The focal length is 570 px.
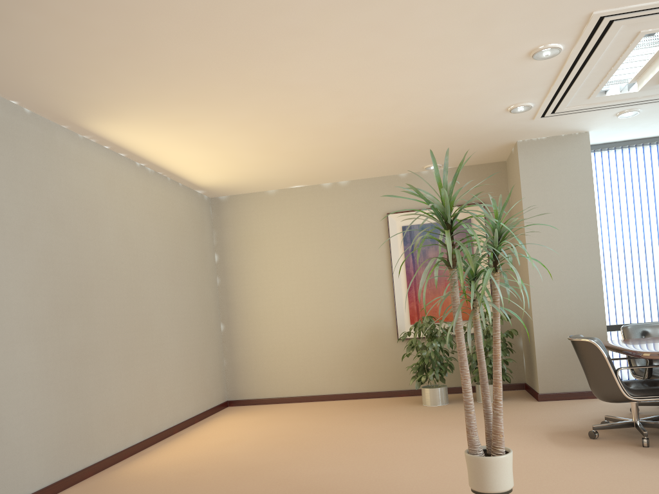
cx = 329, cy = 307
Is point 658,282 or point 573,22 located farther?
point 658,282

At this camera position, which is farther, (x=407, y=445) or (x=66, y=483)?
(x=407, y=445)

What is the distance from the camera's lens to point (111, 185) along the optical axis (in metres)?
5.62

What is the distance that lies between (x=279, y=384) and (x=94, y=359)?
335 centimetres

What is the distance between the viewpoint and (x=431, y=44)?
3.96 meters

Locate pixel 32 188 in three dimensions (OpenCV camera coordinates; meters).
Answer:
(-2.34, -0.94, 4.48)

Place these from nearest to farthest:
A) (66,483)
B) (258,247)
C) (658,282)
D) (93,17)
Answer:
(93,17) → (66,483) → (658,282) → (258,247)

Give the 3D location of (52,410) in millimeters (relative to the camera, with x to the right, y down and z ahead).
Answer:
(-2192, 813, 4490)

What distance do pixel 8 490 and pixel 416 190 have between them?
345cm

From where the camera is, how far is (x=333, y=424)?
6.27 meters

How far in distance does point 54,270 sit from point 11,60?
1.63 metres

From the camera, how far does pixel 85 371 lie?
4.95 meters

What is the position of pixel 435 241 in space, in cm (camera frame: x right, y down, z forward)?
(143, -89, 765)

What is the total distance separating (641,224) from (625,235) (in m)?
0.23

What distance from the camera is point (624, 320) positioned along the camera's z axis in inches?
280

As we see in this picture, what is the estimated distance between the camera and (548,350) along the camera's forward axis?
6.56m

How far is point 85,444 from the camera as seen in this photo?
4875 mm

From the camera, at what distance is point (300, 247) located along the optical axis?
8024 millimetres

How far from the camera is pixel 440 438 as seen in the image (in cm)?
519

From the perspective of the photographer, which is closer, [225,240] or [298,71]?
[298,71]

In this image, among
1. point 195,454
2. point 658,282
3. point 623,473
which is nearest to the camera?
point 623,473

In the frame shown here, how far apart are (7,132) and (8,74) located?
0.51m

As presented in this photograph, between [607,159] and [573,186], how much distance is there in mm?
1091
